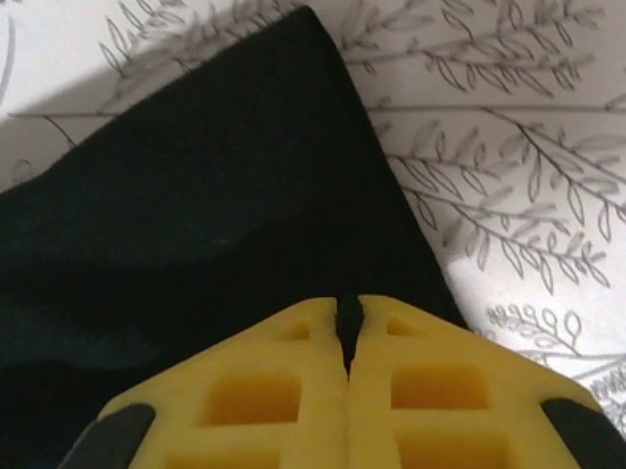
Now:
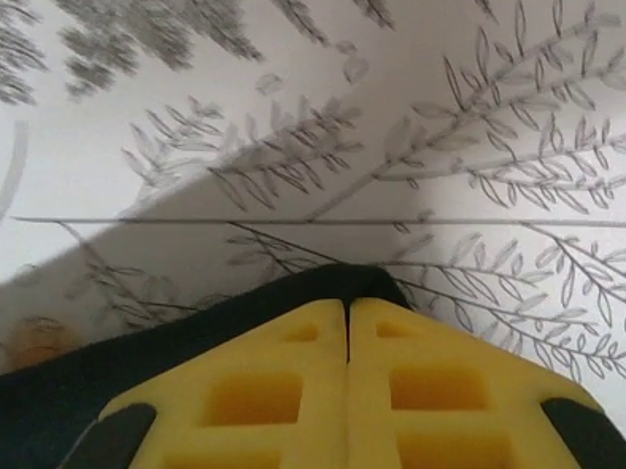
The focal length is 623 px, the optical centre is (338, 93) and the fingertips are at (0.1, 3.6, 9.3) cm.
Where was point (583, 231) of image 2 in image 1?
[549, 116]
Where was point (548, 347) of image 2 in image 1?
[517, 247]
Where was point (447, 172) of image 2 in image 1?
[403, 55]
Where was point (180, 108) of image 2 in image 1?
out of view
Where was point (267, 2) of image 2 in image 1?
out of view
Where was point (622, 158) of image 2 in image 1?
[587, 33]
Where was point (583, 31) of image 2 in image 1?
out of view
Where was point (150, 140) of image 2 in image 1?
[122, 33]
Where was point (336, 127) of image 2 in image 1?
[292, 11]
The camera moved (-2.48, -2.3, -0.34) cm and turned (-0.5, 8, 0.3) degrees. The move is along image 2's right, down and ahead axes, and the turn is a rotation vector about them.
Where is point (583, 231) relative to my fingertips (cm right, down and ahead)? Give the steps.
In image 1: (549, 116)
Lens distortion: small
Corrected for the turn = (549, 116) rotated by (0.5, -8, -0.3) degrees = (456, 109)
Parallax in x = 456 − 583 = -127 px
Pixels from centre = 456 − 338 = 118 px
Depth = (focal length × move right − pixels from centre × move ahead) / parallax = (623 × (-2.48) − 118 × (-0.34)) / (-127) = (-1545.04 − (-40.12)) / (-127) = -1504.92 / (-127) = 11.8 cm
Right of the camera = (x − centre x) × depth / focal length = (583 − 338) × 11.8 / 623 = 4.6 cm
Down from the camera = (y − centre y) × depth / focal length = (231 − 93) × 11.8 / 623 = 2.6 cm
From the fingertips = (right, down, depth) − fingertips = (4.6, 2.6, 11.8) − (0.1, 3.6, 9.3) = (4.5, -1.0, 2.5) cm
Between the fingers? no
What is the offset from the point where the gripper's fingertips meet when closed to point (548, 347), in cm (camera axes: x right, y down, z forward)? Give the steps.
In image 1: (517, 247)
Lens distortion: small
Corrected for the turn = (517, 247) rotated by (0.5, -8, -0.3) degrees = (426, 236)
Parallax in x = 426 − 548 = -122 px
Pixels from centre = 426 − 338 = 88 px
Depth = (focal length × move right − pixels from centre × move ahead) / parallax = (623 × (-2.48) − 88 × (-0.34)) / (-122) = (-1545.04 − (-29.92)) / (-122) = -1515.12 / (-122) = 12.4 cm
Right of the camera = (x − centre x) × depth / focal length = (548 − 338) × 12.4 / 623 = 4.2 cm
Down from the camera = (y − centre y) × depth / focal length = (347 − 93) × 12.4 / 623 = 5.1 cm
From the fingertips = (right, down, depth) − fingertips = (4.2, 5.1, 12.4) − (0.1, 3.6, 9.3) = (4.1, 1.5, 3.1) cm
Between the fingers? no
